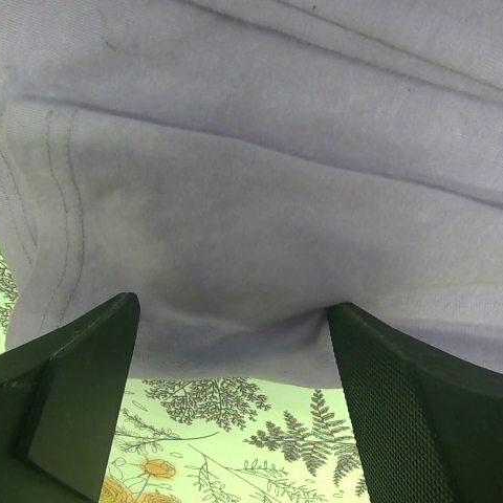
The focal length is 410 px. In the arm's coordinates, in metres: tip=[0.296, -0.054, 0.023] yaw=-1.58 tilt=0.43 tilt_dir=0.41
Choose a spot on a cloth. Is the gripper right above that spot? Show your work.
Cloth: at (253, 165)
Where the gripper would land: (230, 305)
Gap right in the picture ≈ 0.007 m
Gap up in the picture ≈ 0.051 m
Picture right, in the arm's axes = (cos(yaw), sin(yaw)) = (cos(-1.58), sin(-1.58)) = (-0.009, -1.000)
Picture up, in the arm's axes = (-sin(yaw), cos(yaw)) = (1.000, -0.009)
Move = gap right * picture right + gap up * picture up = 0.007 * (-0.009, -1.000) + 0.051 * (1.000, -0.009) = (0.051, -0.007) m
New position = tip + move = (0.296, -0.054) + (0.051, -0.007) = (0.347, -0.061) m
Distance to move = sqrt(0.051^2 + (-0.007)^2) = 0.051 m
Lined up (within 0.02 m)? 0.051 >= 0.02, so no
